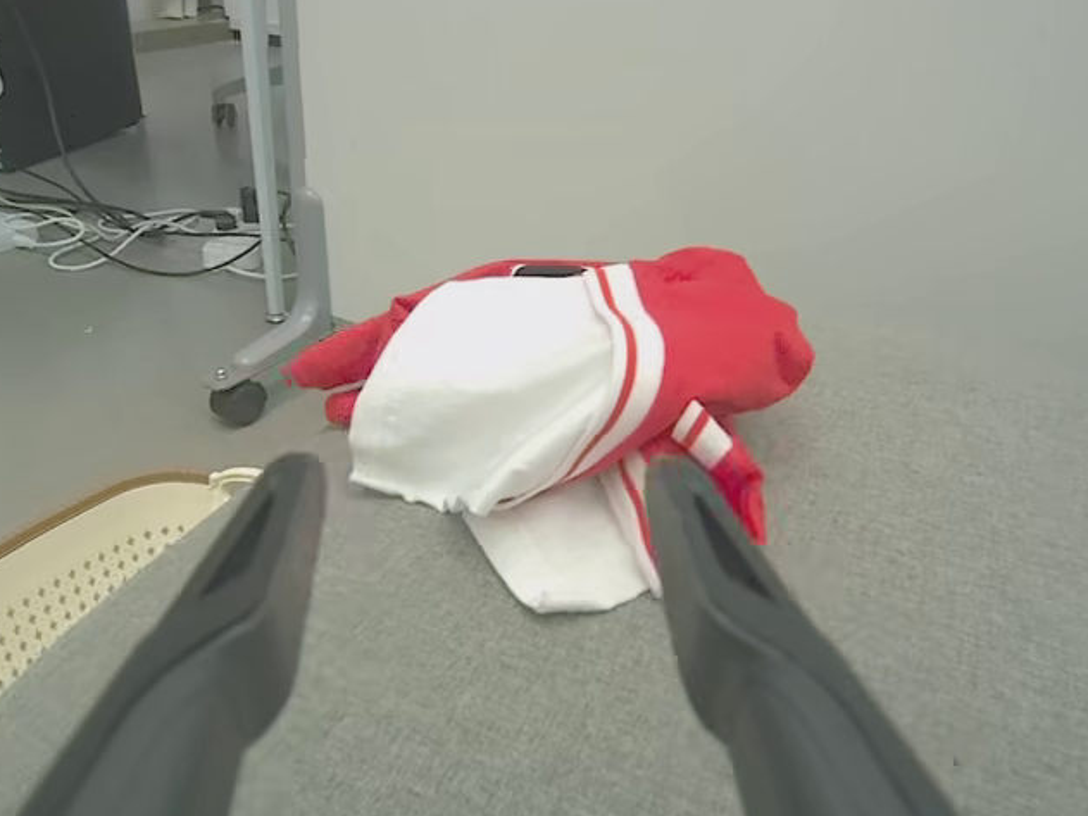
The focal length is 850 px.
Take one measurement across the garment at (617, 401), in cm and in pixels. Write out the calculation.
Physical span ~ 15.8 cm
Edges: (409, 499), (795, 318)
Span in the image = sqrt((795 - 409)**2 + (499 - 318)**2) = 426 px
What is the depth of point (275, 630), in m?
0.082
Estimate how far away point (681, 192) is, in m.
0.824
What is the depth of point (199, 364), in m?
1.169
